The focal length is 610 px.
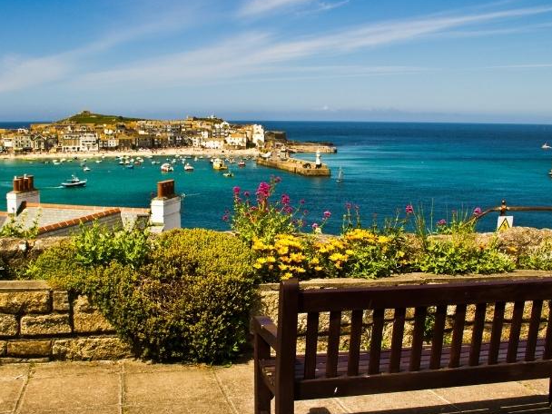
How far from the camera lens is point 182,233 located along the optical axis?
19.1ft

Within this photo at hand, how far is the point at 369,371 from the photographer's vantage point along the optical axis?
3310mm

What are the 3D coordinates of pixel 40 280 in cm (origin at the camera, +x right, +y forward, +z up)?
(-190, 502, -59)

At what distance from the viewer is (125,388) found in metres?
4.43

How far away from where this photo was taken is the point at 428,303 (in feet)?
10.7

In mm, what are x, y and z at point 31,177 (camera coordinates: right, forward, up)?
(-6509, 16628, 778)

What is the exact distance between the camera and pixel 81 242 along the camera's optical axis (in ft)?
17.0

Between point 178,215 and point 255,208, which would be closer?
point 255,208

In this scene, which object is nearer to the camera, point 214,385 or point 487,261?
point 214,385

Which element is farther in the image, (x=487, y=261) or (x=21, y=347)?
(x=487, y=261)

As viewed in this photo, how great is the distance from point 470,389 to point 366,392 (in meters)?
1.62

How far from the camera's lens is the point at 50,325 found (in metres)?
4.84

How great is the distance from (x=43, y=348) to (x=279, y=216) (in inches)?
98.3

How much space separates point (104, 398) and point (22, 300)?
1.11 m

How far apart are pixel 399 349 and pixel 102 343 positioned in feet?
8.70

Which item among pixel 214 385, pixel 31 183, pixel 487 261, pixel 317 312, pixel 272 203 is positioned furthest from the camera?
pixel 31 183

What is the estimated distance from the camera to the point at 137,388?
444 cm

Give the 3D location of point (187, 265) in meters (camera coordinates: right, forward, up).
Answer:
(-0.72, 5.01, -0.48)

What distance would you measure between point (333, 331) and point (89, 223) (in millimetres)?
11501

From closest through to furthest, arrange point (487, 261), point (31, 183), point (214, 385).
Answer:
point (214, 385) < point (487, 261) < point (31, 183)

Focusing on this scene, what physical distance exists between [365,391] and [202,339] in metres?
1.86

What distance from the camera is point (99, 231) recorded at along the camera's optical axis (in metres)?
5.37

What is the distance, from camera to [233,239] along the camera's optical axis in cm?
574
